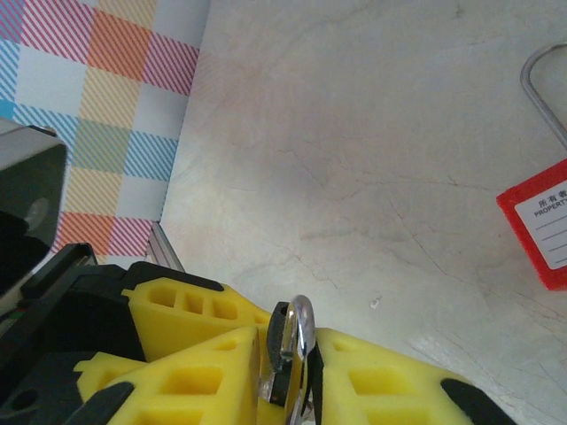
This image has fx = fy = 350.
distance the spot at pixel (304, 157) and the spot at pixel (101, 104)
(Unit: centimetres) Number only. 45.5
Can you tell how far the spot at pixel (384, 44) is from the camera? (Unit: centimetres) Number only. 25.2
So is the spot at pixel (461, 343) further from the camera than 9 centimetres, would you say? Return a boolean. true
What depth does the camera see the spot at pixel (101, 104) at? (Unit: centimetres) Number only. 59.7
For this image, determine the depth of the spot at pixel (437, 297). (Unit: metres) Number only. 0.197
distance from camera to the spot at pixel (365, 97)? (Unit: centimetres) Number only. 26.1
